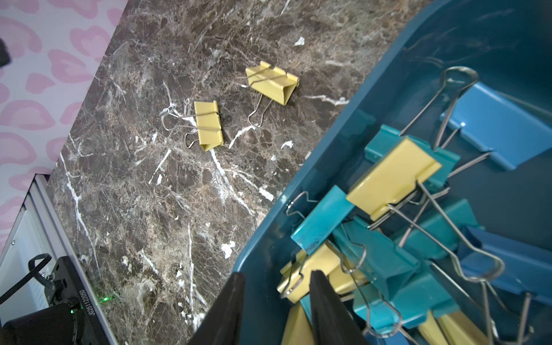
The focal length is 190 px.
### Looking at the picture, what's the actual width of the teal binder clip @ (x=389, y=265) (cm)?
2.7

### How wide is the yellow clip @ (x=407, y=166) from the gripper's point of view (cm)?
2.7

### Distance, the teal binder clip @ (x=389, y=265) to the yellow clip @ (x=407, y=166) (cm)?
5.6

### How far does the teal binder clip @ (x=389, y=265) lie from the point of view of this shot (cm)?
11.2

